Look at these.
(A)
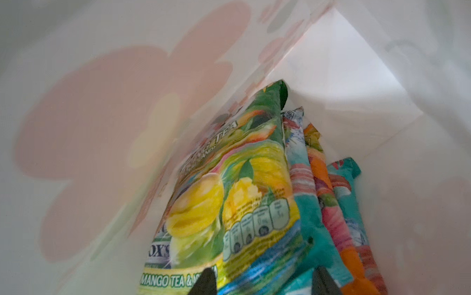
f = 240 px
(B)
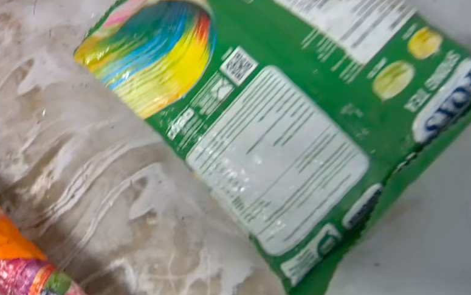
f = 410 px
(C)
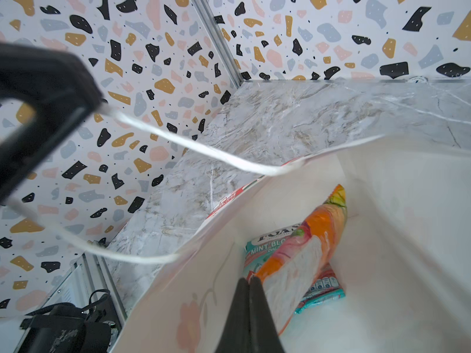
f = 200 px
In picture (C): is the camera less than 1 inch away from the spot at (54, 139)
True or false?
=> false
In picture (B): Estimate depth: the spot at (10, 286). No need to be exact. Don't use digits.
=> seven inches
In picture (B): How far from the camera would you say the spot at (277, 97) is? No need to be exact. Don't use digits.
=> seven inches
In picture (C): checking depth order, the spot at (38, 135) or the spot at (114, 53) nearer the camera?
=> the spot at (38, 135)
